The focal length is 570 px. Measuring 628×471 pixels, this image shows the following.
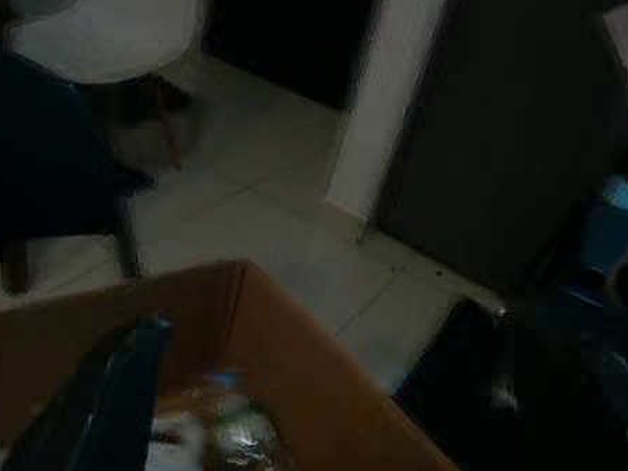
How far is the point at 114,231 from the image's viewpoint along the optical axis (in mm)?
569

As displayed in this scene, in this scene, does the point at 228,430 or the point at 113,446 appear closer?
the point at 113,446

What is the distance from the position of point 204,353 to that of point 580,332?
54.2cm

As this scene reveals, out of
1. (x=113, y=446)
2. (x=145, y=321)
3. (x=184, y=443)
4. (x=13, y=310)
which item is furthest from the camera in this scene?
(x=184, y=443)

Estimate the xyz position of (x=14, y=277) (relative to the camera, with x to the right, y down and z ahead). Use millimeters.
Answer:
(-640, 89, 1166)

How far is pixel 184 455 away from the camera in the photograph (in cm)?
48.2

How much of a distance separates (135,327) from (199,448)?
449 mm

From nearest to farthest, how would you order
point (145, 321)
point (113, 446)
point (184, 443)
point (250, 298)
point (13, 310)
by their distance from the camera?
point (113, 446), point (145, 321), point (13, 310), point (184, 443), point (250, 298)

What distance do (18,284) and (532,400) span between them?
4.184 feet

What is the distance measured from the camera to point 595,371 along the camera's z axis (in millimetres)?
82

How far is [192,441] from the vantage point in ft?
1.65

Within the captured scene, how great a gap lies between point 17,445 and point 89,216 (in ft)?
1.69

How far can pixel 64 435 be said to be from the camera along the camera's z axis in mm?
69

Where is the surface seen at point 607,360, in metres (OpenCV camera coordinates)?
(0.042, 0.018, 0.084)

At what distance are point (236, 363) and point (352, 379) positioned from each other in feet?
0.55

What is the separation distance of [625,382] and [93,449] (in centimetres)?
7.1

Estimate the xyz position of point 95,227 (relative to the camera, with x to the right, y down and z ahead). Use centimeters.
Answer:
(-22.0, -0.8, 55.5)

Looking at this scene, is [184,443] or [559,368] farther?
[184,443]

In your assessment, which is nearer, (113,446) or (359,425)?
(113,446)

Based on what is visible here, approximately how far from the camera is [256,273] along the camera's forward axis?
55.3 cm

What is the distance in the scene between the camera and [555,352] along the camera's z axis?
0.297ft

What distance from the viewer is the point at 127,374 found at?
0.08 metres

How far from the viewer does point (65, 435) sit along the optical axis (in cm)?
6.9
